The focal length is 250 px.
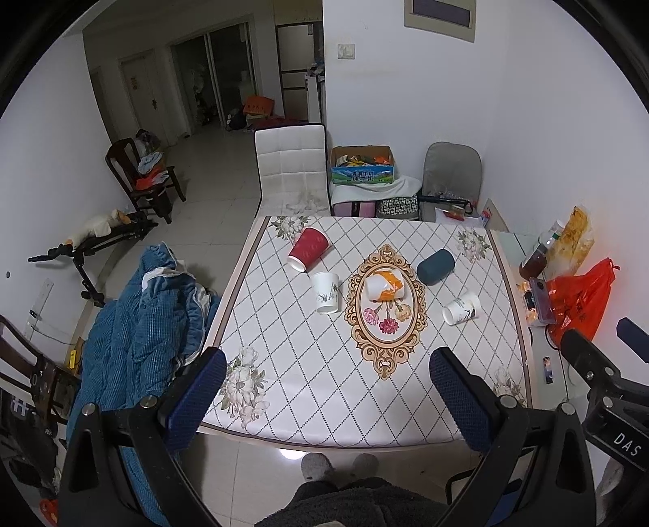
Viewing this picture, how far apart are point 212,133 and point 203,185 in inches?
78.89

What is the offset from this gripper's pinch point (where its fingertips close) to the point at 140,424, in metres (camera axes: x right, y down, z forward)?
(-0.060, 0.013, -0.078)

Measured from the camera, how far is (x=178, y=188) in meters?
2.113

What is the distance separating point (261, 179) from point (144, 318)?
3.201ft

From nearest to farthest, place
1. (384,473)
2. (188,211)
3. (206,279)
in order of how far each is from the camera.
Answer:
1. (384,473)
2. (206,279)
3. (188,211)

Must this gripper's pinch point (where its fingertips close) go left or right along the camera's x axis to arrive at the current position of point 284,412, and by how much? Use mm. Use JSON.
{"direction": "left", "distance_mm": 88}

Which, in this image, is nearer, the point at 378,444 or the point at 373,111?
the point at 378,444

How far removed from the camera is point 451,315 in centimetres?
56.3

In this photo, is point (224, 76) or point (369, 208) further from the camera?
point (224, 76)

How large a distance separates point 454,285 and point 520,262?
342 millimetres

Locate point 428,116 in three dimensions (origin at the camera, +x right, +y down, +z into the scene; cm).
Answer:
(56.9, -88.1, 109.6)

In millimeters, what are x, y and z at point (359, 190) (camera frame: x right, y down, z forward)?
(175, -457, 1277)

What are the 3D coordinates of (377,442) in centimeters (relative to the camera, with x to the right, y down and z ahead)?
(10.3, 34.2, 41.9)

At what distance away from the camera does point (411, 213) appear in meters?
1.296

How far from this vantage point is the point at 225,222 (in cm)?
196.2

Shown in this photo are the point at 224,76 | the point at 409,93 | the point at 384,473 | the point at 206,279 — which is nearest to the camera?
the point at 384,473

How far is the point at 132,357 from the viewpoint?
2.534 ft

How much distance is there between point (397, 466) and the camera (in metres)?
0.879

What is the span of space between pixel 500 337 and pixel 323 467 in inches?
34.99

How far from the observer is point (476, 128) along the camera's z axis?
105.5cm

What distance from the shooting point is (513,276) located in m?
0.659

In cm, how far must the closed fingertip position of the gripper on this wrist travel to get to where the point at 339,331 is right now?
46.0

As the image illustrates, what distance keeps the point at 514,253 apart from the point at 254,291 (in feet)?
2.936

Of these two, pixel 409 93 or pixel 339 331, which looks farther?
pixel 409 93

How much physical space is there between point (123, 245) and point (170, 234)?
62.4 cm

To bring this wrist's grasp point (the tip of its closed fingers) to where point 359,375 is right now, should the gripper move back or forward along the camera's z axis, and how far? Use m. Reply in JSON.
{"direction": "forward", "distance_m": 0.382}

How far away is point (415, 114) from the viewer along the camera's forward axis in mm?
1104
